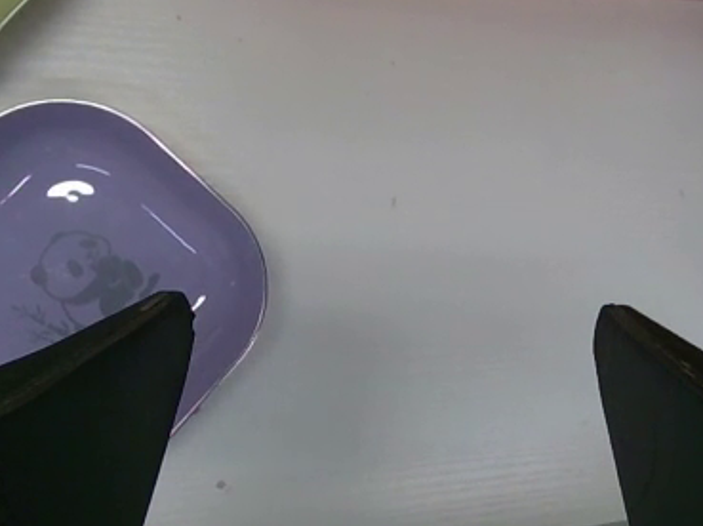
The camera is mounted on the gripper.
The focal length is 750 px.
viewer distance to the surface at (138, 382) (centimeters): 12.9
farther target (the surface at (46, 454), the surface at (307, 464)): surface at (307, 464)
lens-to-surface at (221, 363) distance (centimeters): 34.7
